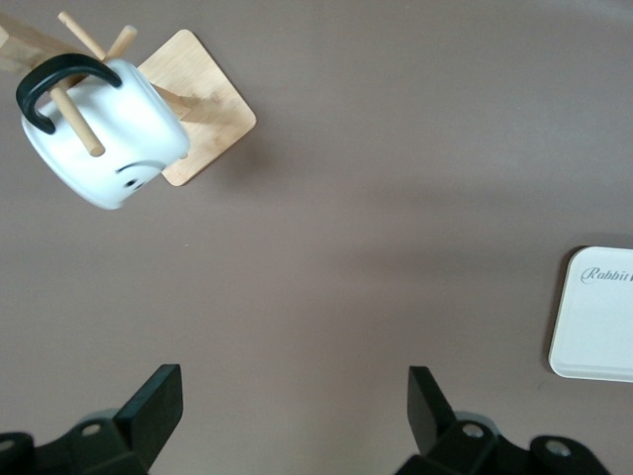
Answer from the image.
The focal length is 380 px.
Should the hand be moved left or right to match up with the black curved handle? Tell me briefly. My answer: left.
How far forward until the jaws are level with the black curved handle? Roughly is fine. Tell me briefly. 10 cm along the approach axis.
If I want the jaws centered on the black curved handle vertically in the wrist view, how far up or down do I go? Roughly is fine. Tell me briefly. Approximately 17 cm up.
